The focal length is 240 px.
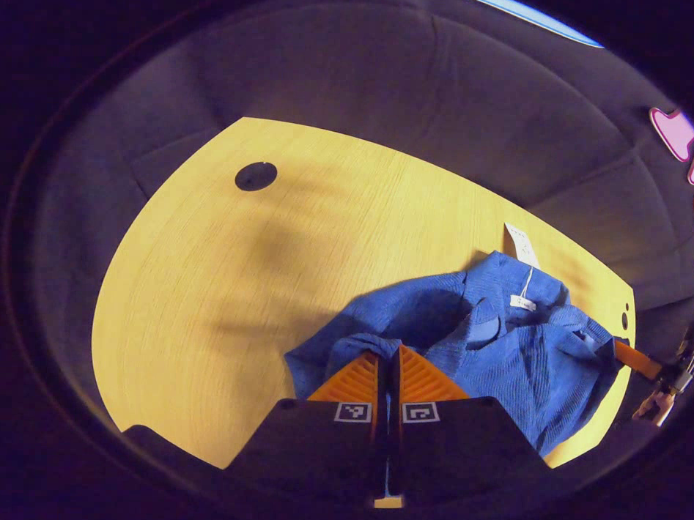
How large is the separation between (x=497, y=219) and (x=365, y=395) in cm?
34.1

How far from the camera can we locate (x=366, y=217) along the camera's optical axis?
0.899 feet

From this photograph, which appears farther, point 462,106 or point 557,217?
point 557,217

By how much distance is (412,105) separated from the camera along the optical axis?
21.9cm

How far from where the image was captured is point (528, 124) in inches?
6.62

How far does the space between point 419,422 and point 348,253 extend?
0.206m

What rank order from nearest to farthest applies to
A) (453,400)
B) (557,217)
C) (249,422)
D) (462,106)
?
(453,400) < (249,422) < (462,106) < (557,217)

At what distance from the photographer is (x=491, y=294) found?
228mm

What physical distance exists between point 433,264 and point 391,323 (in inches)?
3.82

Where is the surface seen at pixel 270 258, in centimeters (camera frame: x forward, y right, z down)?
(23.9, -8.1, -0.3)

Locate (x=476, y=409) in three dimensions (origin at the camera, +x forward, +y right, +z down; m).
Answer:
(0.059, 0.044, 0.062)

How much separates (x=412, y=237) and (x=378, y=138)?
0.179m

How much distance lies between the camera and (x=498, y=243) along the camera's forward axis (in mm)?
284

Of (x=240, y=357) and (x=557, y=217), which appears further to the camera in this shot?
(x=557, y=217)

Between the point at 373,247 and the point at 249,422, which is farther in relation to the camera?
the point at 373,247

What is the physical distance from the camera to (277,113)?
0.297 m

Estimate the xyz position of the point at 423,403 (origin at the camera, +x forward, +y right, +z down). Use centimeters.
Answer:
(7.0, 2.6, 6.2)

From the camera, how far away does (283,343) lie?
20.2 cm

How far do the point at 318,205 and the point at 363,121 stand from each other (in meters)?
0.154

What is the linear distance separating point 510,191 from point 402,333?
31.1 centimetres

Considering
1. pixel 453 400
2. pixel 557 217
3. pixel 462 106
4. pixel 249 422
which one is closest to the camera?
pixel 453 400

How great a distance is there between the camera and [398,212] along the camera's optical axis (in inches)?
11.13

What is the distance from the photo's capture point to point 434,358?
0.525ft
